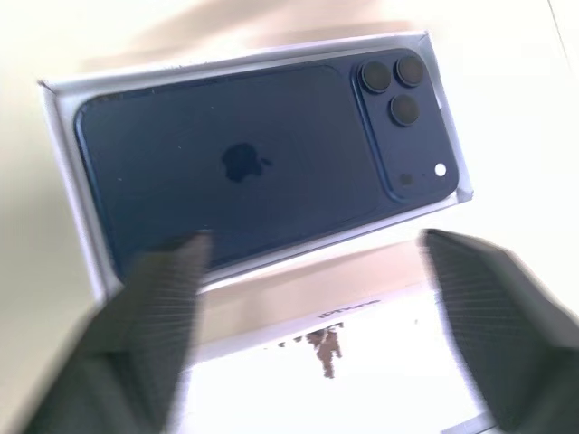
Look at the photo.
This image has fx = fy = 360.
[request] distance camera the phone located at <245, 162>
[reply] 15.0 centimeters.
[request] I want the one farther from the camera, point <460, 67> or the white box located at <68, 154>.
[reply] Point <460, 67>.
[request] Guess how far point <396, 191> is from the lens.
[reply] 17.0 centimeters.
